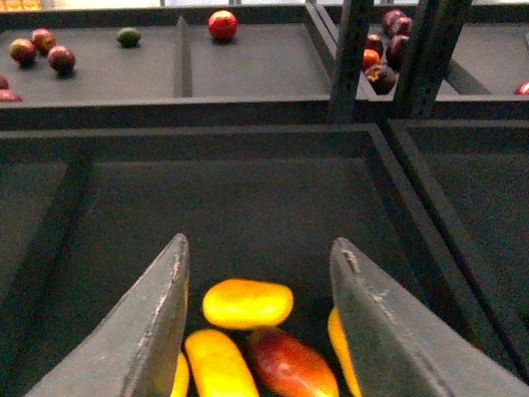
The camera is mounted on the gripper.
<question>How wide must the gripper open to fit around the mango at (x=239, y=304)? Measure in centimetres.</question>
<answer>Maybe 6.5 centimetres.</answer>
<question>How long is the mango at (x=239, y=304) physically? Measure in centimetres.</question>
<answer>Around 12.2 centimetres, longest side.</answer>
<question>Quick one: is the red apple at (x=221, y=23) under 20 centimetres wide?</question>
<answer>Yes</answer>
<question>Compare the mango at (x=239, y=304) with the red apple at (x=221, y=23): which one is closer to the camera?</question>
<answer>Going with the mango.</answer>
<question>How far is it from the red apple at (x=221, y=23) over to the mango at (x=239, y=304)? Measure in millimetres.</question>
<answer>Estimated: 1086 millimetres.</answer>
